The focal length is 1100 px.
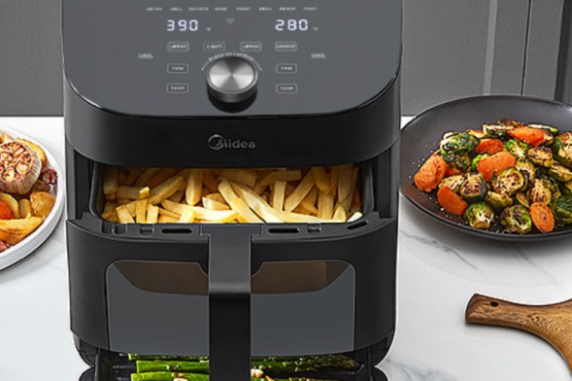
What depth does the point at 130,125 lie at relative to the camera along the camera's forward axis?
1.20 m

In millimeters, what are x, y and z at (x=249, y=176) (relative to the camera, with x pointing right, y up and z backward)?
(-45, 17, -1331)

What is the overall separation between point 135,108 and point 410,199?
826 millimetres

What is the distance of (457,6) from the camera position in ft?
11.1

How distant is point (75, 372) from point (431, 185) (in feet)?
2.41

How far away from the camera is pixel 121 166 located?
1303 millimetres

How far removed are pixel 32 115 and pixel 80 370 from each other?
81.9 inches

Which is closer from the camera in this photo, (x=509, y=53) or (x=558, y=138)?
(x=558, y=138)

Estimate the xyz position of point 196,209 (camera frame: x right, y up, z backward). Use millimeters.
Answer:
(-104, -22, -1283)

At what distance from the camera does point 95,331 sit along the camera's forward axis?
4.14 feet

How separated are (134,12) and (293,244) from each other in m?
0.32

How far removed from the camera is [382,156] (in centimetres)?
129

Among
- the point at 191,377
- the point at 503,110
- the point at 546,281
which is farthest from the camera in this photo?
the point at 503,110

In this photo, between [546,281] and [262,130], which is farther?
[546,281]

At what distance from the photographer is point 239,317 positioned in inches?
44.6

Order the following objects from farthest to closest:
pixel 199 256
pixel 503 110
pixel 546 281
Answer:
pixel 503 110 > pixel 546 281 > pixel 199 256

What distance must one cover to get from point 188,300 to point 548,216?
84 centimetres

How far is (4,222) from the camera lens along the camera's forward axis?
71.3 inches

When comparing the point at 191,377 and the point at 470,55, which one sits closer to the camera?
the point at 191,377

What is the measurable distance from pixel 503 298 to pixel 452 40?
1.80 meters

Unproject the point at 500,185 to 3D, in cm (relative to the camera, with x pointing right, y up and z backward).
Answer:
(37, 1, -191)

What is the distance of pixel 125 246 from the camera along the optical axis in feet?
3.90

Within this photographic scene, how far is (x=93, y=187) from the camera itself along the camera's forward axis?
1.27 m
